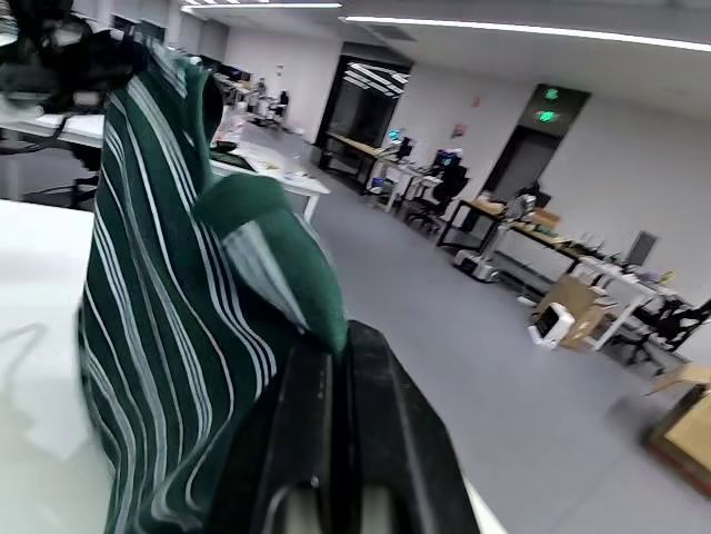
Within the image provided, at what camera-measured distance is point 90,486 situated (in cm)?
28.4

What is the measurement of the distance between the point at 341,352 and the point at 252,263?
0.105 ft

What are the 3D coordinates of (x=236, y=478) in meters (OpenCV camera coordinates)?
(-0.020, 0.032, 0.057)

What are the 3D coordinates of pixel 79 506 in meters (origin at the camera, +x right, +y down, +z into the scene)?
(-0.224, 0.177, 0.271)

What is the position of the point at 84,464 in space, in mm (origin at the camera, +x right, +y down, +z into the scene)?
(-237, 154, 295)

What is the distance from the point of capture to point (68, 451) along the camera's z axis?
0.299 metres

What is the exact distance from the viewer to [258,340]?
10.0 centimetres

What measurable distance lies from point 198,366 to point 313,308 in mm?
85

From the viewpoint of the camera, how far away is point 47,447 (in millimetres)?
296

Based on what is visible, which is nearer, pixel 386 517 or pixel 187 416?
pixel 386 517

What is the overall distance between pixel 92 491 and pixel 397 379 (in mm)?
349

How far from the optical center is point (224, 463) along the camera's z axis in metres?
0.060

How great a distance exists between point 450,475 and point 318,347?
3.5 centimetres

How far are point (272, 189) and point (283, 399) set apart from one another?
2.29 inches

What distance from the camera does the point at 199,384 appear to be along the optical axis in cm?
13.9

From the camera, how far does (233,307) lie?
118 millimetres

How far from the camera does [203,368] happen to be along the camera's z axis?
0.135 metres

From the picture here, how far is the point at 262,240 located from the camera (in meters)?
0.084
